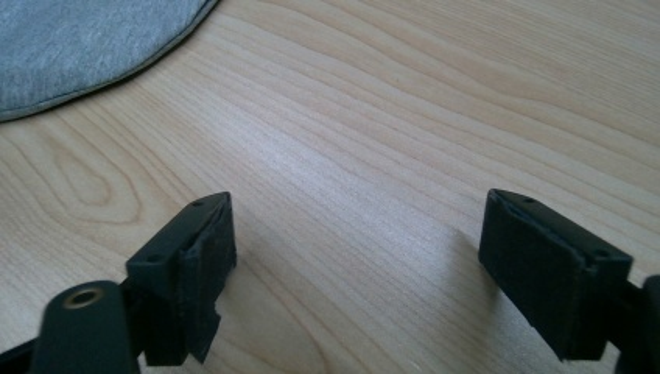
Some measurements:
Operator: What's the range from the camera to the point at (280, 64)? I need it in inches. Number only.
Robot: 5.7
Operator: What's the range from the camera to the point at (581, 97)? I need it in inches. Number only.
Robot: 5.3
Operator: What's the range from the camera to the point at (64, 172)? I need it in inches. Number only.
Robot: 4.7
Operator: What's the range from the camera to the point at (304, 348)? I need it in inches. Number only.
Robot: 3.6
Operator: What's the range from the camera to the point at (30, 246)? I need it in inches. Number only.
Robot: 4.2
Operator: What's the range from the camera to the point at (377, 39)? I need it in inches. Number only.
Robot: 6.0
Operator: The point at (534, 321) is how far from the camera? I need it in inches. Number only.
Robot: 2.8
